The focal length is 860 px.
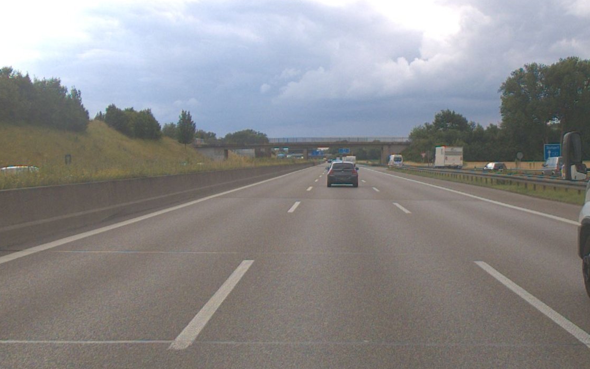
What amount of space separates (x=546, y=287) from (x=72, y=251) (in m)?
7.93

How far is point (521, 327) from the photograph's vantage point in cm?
767

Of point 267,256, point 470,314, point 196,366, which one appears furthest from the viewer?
point 267,256

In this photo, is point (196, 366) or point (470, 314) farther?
point (470, 314)

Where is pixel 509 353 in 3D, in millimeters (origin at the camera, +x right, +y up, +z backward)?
(1699, -1279, -6724)

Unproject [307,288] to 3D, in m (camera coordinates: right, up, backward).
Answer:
(0.15, -1.18, -10.20)

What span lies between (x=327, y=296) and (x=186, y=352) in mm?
3037

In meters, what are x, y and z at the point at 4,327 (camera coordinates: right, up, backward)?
(-2.63, -1.24, -8.03)

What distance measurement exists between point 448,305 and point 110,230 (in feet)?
36.6

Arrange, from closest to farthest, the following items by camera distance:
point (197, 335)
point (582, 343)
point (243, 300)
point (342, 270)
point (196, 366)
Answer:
point (196, 366), point (582, 343), point (197, 335), point (243, 300), point (342, 270)

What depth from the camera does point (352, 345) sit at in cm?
708

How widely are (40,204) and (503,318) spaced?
1106 cm

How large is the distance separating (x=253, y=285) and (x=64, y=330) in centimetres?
302

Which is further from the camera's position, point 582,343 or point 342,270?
point 342,270

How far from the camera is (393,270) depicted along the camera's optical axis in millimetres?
11884

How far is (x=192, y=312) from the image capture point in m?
8.63

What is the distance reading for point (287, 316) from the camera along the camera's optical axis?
329 inches

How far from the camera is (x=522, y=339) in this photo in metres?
7.29

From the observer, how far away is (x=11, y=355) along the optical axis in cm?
684

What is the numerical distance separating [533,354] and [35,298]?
5.46m

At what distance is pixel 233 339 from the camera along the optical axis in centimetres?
737

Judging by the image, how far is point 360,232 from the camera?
17.8 meters

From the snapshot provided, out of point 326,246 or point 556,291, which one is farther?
point 326,246
